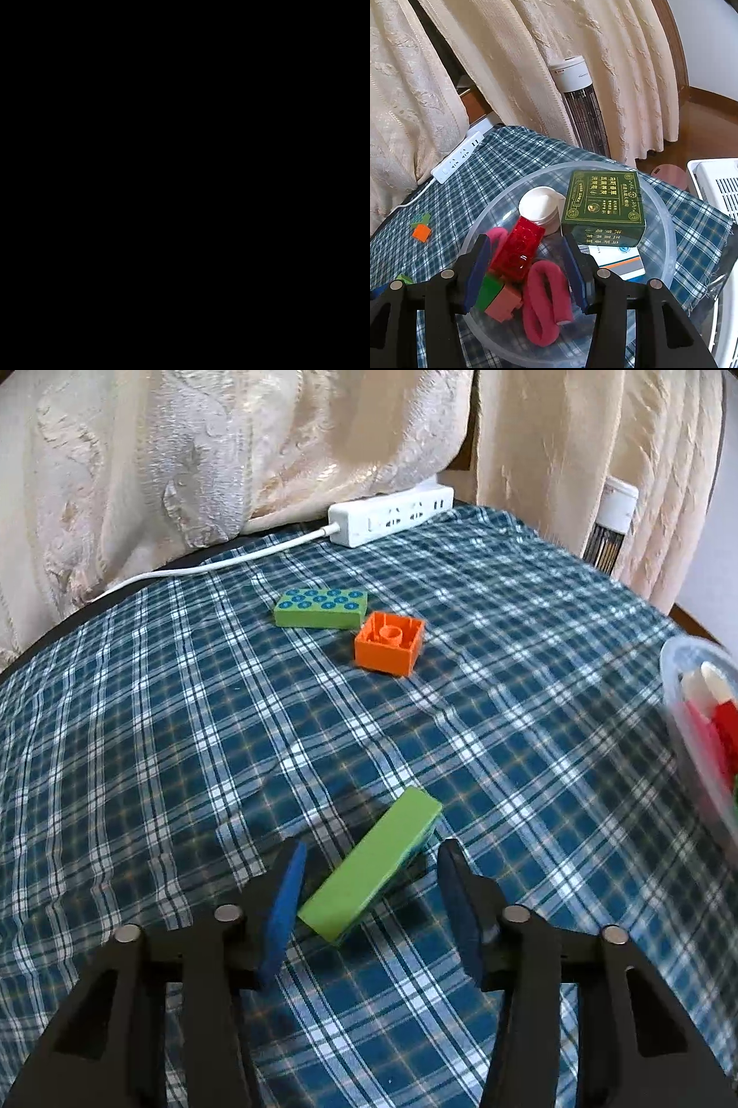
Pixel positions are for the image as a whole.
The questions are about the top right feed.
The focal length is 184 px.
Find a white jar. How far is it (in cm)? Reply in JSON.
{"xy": [540, 207], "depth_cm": 21.4}
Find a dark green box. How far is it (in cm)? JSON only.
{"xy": [604, 207], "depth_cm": 13.3}
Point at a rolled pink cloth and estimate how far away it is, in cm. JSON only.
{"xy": [543, 303], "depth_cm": 13.2}
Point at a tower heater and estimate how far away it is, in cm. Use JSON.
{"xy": [581, 106], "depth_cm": 54.3}
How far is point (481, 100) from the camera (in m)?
0.548
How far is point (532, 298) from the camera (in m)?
0.139
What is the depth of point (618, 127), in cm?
74.6
